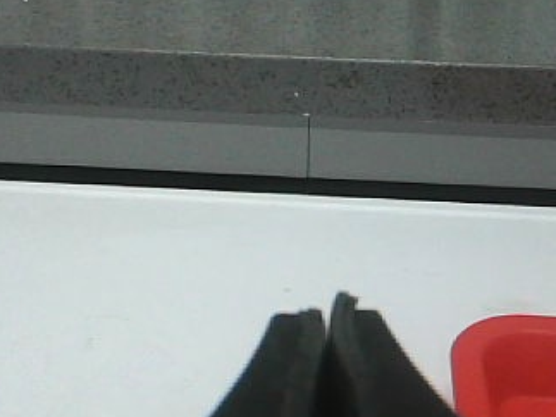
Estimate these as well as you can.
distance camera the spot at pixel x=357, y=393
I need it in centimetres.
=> Somewhere near 9.5 centimetres.
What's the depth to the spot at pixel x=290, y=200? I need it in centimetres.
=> 56.6 centimetres, roughly.
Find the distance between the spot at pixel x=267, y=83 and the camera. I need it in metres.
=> It's 0.535 metres away.
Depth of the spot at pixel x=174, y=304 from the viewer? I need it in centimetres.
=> Estimated at 46.0 centimetres.
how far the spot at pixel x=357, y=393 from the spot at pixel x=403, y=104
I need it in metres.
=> Straight line: 0.449 metres.
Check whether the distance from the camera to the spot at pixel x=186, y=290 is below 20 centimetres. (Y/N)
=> N.
